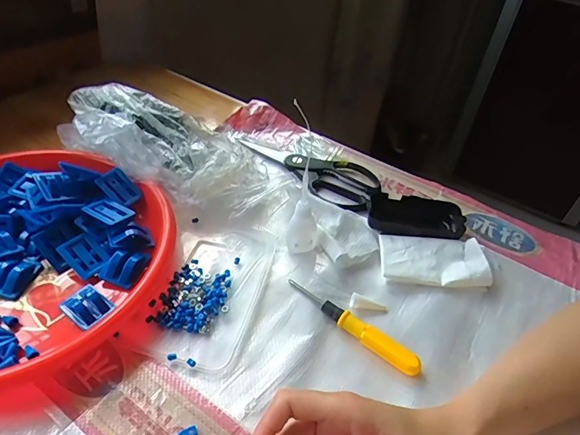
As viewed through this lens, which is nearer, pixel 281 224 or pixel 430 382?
pixel 430 382

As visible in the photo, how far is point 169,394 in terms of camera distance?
343mm

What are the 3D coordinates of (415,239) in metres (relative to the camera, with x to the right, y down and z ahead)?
(0.143, 0.025, 0.476)

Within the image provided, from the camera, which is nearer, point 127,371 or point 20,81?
point 127,371

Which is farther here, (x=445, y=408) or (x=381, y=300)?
(x=381, y=300)

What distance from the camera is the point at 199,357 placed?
0.37 metres

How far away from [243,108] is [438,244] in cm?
36.0

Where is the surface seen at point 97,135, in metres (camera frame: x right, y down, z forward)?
(-0.193, -0.082, 0.417)

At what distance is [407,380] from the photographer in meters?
0.36

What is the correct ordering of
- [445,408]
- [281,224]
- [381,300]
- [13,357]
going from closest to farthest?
[445,408]
[13,357]
[381,300]
[281,224]

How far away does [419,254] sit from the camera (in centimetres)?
46.5

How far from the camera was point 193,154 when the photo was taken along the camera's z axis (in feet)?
1.59

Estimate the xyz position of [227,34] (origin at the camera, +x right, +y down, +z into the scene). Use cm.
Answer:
(-25.5, -75.1, 170.7)

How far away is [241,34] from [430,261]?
1.50 m

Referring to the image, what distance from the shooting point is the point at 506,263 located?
482 millimetres

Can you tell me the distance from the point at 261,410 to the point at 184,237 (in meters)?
0.23

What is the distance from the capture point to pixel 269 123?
2.159ft

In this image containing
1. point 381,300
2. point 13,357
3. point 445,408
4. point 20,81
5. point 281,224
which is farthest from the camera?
point 20,81

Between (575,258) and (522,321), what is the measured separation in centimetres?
13.7

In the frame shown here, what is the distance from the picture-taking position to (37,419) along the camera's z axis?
32.4 cm

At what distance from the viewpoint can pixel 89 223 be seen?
0.44 m

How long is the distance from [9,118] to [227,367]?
51.9cm

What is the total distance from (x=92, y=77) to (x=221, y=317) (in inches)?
21.82
